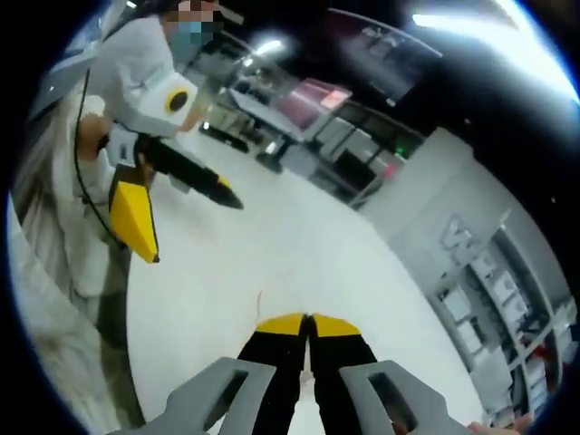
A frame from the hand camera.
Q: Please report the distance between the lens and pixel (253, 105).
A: 571 mm.
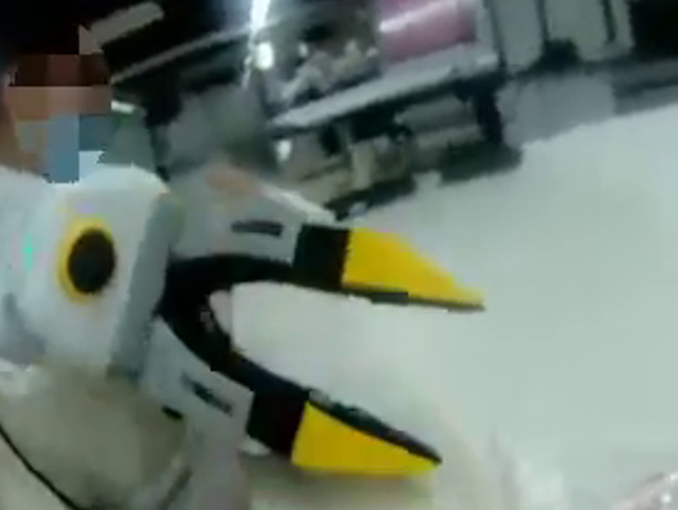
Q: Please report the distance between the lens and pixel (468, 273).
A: 341 mm.
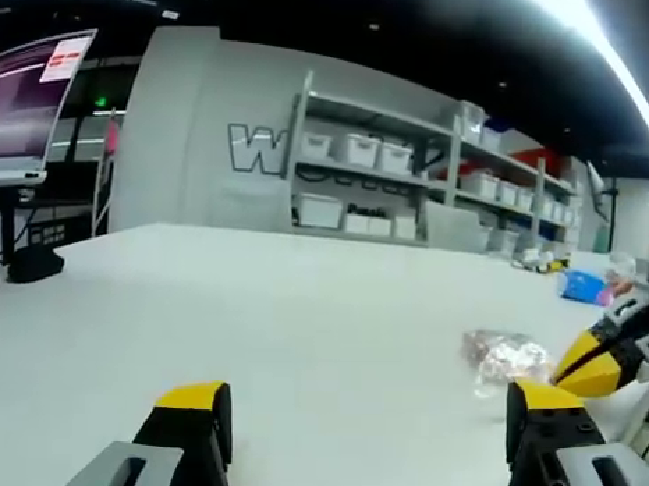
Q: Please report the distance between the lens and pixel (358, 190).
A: 3142 mm.
